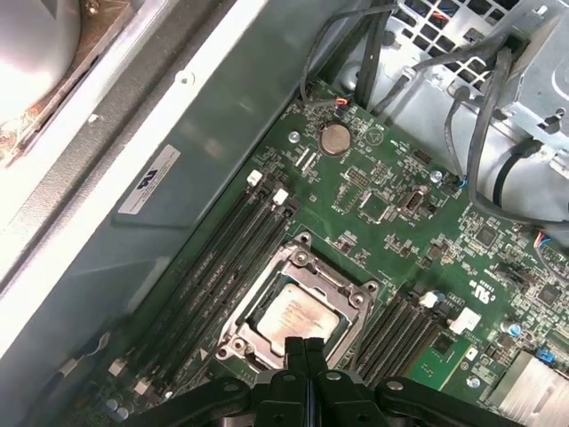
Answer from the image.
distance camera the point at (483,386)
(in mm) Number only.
236
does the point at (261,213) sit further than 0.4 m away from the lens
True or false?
False.
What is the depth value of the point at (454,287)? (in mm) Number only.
239
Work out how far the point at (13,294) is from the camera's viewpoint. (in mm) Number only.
89
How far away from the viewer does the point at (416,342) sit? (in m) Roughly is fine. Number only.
0.23
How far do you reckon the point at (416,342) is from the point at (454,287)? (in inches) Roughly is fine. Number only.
2
